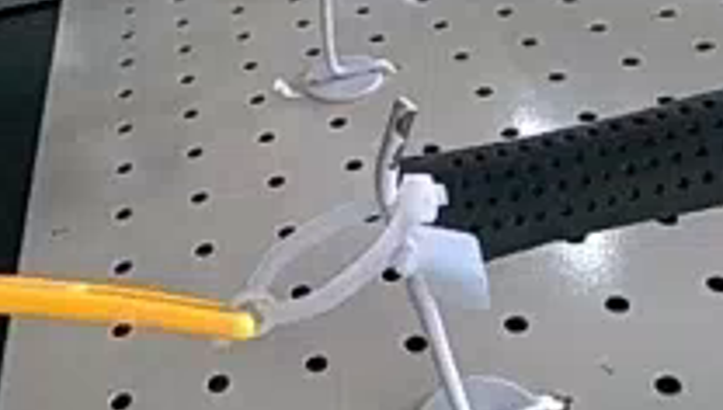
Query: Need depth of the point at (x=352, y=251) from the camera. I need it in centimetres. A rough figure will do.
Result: Approx. 25 centimetres
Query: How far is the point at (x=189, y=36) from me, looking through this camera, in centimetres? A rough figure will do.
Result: Approx. 37 centimetres
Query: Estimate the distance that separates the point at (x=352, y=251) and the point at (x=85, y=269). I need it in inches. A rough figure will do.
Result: Approx. 4 inches
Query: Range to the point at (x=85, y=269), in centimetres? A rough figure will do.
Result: Approx. 25 centimetres
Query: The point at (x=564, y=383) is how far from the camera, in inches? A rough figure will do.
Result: Approx. 8 inches
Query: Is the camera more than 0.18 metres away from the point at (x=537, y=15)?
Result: Yep
